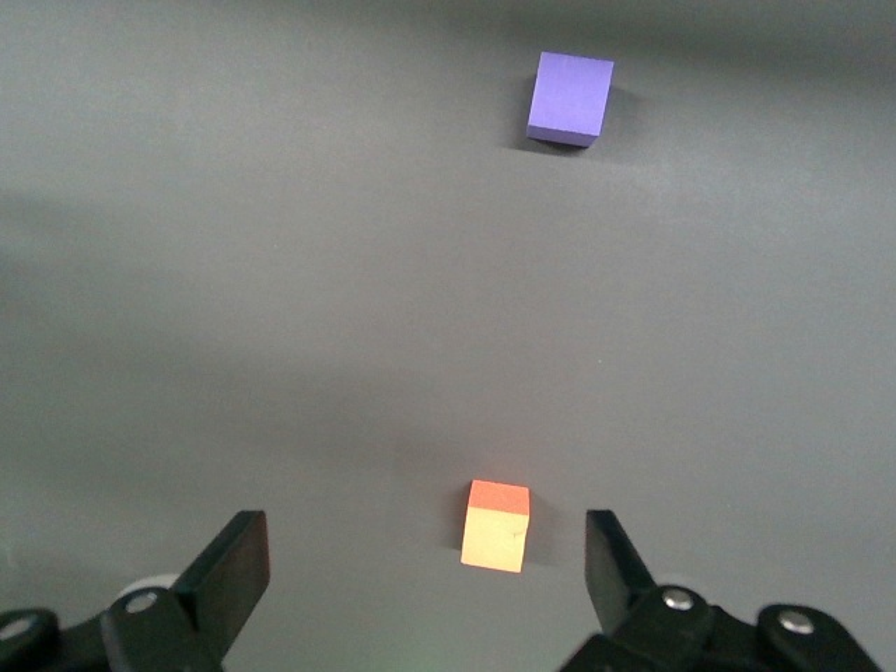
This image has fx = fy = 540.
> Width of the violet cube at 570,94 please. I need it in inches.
That'd be about 2.3 in.
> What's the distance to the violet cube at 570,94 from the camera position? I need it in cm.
I'd say 44.8 cm.
